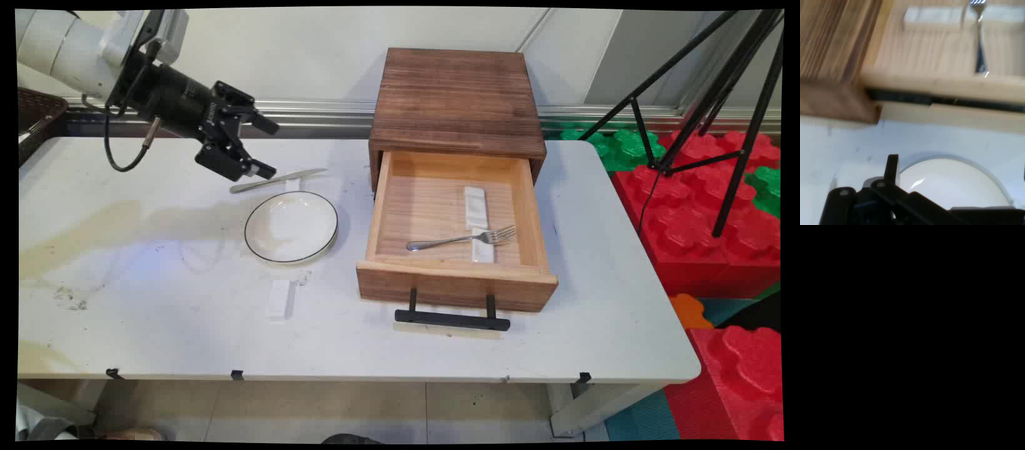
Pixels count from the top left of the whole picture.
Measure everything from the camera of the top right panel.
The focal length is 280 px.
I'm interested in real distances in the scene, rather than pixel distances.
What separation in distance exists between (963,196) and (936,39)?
28.9cm

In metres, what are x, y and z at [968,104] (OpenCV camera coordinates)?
(0.079, -0.011, 0.400)

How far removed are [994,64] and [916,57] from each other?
138 mm

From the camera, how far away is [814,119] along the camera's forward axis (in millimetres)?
506

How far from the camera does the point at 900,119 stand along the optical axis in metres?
0.484

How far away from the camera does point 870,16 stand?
1.399 ft

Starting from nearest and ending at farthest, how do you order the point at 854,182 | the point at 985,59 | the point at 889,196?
the point at 889,196 → the point at 854,182 → the point at 985,59

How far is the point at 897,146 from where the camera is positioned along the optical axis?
462 mm

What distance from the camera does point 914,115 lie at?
484 millimetres

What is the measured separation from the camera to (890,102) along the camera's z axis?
42.7cm

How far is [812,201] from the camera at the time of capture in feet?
1.439

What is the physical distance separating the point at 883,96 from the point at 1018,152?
21.8 cm

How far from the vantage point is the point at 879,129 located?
1.579ft

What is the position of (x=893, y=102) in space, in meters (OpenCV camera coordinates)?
(-0.029, -0.015, 0.427)

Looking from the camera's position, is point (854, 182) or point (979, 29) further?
point (979, 29)

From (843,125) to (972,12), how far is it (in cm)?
30.9

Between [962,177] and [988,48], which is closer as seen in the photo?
[962,177]
